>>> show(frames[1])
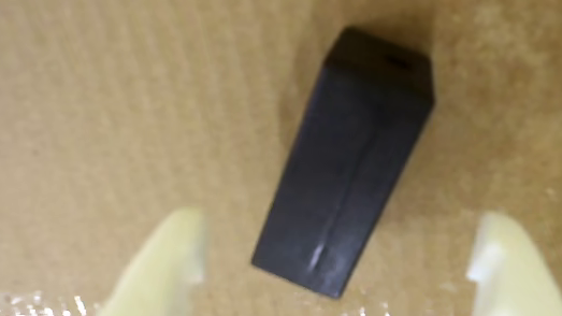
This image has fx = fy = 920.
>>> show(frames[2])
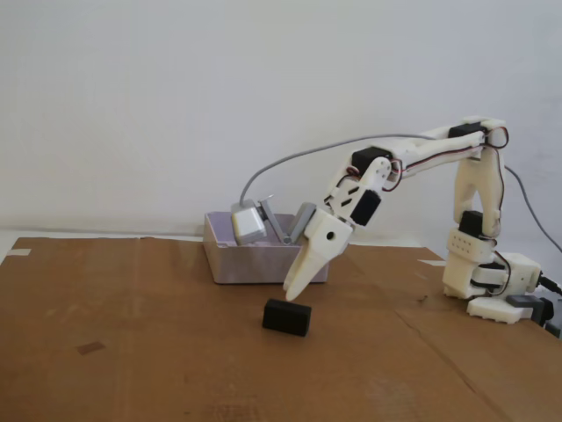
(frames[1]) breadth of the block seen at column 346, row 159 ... 0.6 in.
